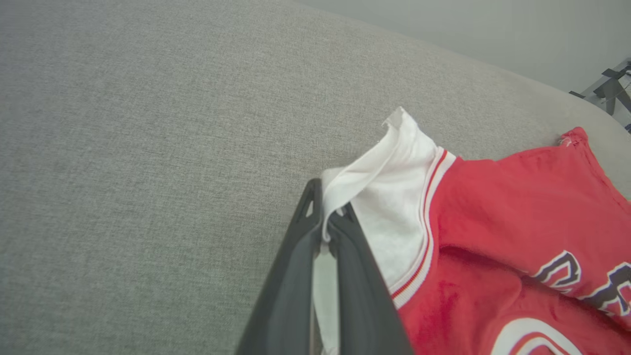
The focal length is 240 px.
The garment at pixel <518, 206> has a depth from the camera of 185 millimetres.
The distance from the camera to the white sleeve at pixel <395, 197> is 126 millimetres.
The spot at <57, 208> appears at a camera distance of 132 millimetres.
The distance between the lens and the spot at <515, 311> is 158 millimetres.
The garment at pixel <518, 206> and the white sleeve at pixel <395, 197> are 134 millimetres apart.
